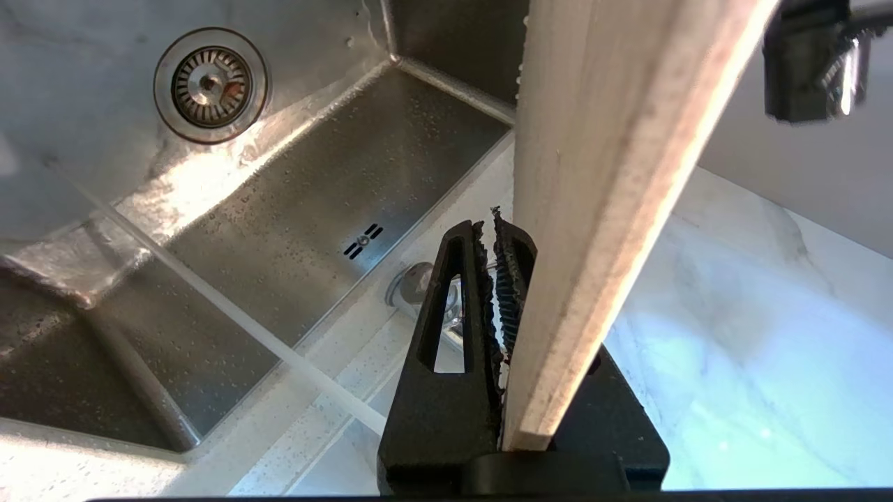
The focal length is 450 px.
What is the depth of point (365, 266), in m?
0.478
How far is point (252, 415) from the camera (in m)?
0.410
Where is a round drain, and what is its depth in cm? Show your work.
Pixel: (212, 70)
Endpoints: (210, 28), (210, 143)
Size in the image = 143 − 28 = 115 px
Real size ≈ 11.4 cm
Distance = focal length × real size ÷ size in the image = 450 × 11.4 ÷ 115 = 44.6 cm
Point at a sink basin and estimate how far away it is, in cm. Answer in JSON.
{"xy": [280, 206], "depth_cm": 51.5}
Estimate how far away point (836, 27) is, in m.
0.273
